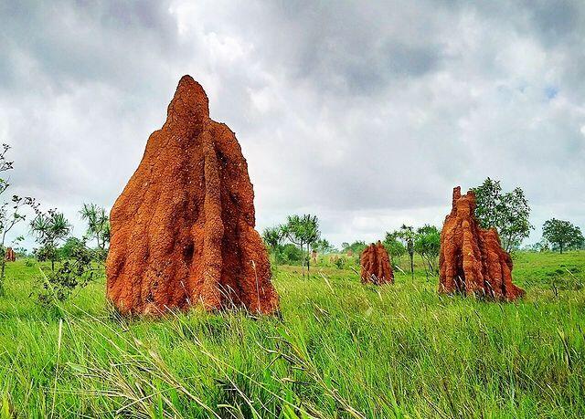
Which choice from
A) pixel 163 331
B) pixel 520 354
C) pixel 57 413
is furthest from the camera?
pixel 163 331

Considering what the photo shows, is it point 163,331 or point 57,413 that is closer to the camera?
point 57,413

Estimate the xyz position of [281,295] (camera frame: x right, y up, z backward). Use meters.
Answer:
(-0.25, -1.91, -8.88)

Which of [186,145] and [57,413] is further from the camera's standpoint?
[186,145]

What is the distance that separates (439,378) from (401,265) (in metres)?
56.6

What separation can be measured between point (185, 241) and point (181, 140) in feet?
6.39

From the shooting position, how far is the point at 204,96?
809 centimetres

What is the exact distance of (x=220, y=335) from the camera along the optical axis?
4.24m

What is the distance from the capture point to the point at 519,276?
114 feet

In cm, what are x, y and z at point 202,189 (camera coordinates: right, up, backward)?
(-162, 36, -716)

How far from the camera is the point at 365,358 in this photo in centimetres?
315

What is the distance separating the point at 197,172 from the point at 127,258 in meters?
1.91

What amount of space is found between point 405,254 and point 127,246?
5203 centimetres

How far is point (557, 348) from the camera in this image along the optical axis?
331cm

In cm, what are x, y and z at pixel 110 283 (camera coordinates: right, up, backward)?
(-307, -125, -671)

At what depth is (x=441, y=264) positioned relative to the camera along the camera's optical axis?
1308cm

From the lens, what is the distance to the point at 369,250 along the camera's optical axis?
21.8 meters

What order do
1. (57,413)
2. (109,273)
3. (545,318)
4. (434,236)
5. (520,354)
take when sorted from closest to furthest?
(57,413) → (520,354) → (545,318) → (109,273) → (434,236)

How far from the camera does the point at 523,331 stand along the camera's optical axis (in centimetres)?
400

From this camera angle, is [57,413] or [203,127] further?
[203,127]

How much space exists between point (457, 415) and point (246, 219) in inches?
223

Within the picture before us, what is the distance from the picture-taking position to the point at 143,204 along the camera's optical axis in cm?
707

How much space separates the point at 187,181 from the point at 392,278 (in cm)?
1716
